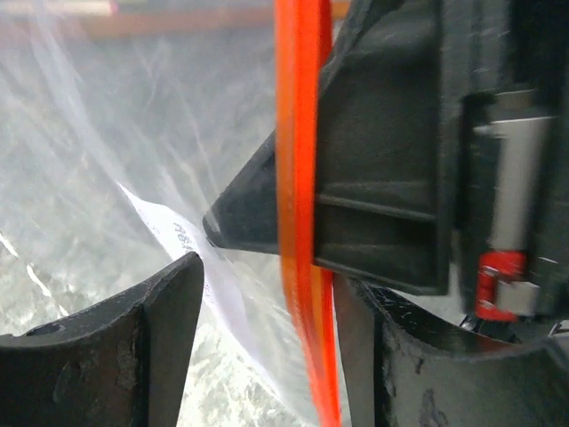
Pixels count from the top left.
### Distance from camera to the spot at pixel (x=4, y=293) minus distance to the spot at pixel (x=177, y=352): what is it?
around 19.1 centimetres

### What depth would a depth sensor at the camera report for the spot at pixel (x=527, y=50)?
around 6.5 centimetres

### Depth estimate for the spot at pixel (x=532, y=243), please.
around 7.6 centimetres

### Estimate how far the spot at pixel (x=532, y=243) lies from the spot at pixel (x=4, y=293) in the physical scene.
around 36.0 centimetres

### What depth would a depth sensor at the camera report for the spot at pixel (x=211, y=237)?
around 13.2 centimetres

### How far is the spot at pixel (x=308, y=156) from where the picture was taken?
around 10.0 centimetres

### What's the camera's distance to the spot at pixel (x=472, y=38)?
around 6.6 centimetres

